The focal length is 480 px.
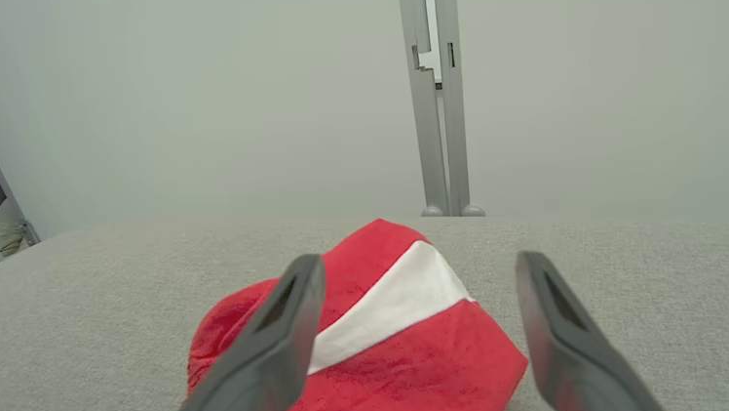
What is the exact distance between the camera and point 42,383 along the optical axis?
1.149 feet

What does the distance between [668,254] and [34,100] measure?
116.7 cm

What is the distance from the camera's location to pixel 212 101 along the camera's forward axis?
35.23 inches

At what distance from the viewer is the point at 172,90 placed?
3.007 feet

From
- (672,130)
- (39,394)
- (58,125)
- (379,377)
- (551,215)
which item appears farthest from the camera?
(58,125)

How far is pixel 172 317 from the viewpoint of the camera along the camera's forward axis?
15.41 inches

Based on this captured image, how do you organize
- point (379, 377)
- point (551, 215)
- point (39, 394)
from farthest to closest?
1. point (551, 215)
2. point (39, 394)
3. point (379, 377)

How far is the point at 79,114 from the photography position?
101.5 centimetres

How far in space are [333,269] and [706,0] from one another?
0.635 meters

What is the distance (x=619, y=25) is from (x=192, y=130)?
737 millimetres

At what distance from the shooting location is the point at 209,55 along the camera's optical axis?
0.857 meters

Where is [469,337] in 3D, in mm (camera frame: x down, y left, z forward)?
(61, -48, 216)

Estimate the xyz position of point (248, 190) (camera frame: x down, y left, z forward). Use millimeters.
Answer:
(-27, 223, 956)

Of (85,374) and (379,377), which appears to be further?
(85,374)

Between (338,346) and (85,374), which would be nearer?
(338,346)

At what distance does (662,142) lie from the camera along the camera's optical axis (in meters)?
0.663

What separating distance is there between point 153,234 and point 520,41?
1.793 feet

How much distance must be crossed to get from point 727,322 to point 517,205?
511 millimetres

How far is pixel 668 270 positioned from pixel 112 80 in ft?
3.179

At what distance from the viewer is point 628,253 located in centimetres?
36.5

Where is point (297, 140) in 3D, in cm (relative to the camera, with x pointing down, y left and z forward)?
(-11.4, 11.6, 87.0)

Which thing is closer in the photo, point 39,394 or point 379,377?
point 379,377

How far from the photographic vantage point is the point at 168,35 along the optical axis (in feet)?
2.854
